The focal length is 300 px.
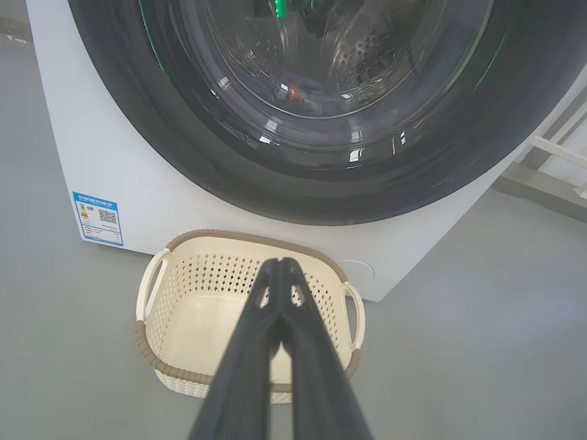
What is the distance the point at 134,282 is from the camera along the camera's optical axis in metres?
0.491

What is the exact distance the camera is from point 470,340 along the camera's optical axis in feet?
1.964

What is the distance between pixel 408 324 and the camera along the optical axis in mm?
582

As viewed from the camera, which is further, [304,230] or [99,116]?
[304,230]

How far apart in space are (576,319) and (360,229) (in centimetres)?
72.7

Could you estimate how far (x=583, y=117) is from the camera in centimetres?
107.9

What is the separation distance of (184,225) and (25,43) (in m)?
0.856

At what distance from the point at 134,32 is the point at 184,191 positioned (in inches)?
7.89

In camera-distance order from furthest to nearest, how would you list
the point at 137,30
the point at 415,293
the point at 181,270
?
the point at 415,293, the point at 181,270, the point at 137,30

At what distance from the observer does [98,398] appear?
366mm

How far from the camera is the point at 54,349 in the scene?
0.387 metres

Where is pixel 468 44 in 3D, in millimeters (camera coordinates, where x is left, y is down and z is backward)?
(-162, -162, -268)

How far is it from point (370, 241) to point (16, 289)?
0.540m

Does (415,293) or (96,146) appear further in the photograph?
(415,293)

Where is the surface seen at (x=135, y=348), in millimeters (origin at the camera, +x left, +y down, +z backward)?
(226, 185, -424)

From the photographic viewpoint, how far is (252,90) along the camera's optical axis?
0.327 m

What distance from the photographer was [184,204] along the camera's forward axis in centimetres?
42.5

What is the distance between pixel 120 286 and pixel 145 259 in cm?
6.3

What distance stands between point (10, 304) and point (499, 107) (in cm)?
65.5

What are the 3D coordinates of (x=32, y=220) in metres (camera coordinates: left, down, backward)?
(0.458, 0.002, -0.503)

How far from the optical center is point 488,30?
0.253 meters

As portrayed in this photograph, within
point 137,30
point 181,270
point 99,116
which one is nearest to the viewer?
point 137,30

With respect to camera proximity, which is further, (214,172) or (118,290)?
(118,290)
